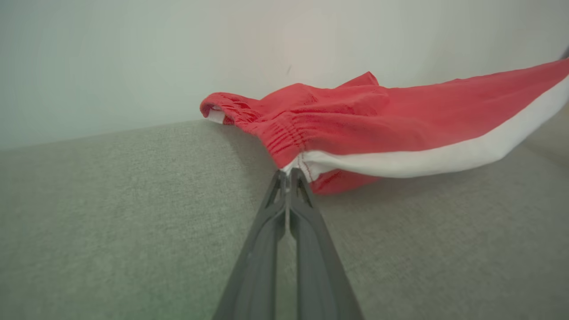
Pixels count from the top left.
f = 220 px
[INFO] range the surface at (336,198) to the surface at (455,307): 88 mm.
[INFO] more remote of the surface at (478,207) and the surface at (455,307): The surface at (478,207).
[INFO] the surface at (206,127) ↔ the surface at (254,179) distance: 113 mm.
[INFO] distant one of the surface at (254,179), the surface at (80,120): The surface at (80,120).
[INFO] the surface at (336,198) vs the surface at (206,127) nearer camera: The surface at (336,198).
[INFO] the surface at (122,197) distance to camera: 147 mm.
